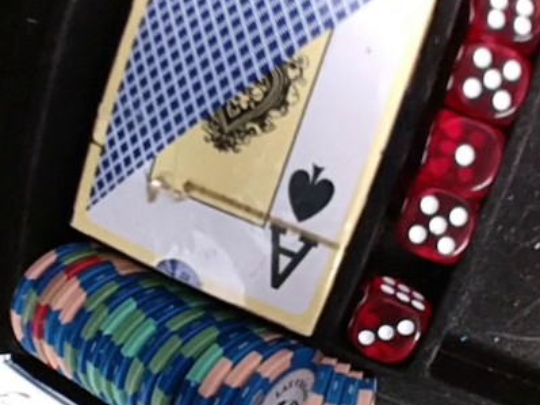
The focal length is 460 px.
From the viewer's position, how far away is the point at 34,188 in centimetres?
10.3

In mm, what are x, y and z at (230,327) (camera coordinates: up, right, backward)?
(-29, -9, -106)

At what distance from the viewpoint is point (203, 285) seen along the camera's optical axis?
101mm

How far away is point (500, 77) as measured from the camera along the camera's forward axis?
86 millimetres

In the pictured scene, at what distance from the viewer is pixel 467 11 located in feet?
0.293

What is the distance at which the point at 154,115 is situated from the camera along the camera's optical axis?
99 millimetres

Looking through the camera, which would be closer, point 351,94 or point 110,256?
point 351,94

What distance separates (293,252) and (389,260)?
31 mm

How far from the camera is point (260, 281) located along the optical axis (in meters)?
0.098

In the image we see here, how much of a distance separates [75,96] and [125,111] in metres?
0.014

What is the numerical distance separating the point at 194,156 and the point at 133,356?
49 mm

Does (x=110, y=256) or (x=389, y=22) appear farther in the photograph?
(x=110, y=256)

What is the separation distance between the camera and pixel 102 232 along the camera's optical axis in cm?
10.6

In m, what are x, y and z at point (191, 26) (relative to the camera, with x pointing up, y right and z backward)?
(0.038, -0.017, -0.095)

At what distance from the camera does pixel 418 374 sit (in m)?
0.102

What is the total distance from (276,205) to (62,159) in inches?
2.13

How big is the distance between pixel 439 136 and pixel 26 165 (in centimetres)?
9.5

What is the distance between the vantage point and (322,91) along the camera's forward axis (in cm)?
9.0

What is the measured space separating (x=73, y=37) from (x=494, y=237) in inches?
4.40

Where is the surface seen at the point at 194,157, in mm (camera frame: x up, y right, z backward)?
(10, -16, -98)
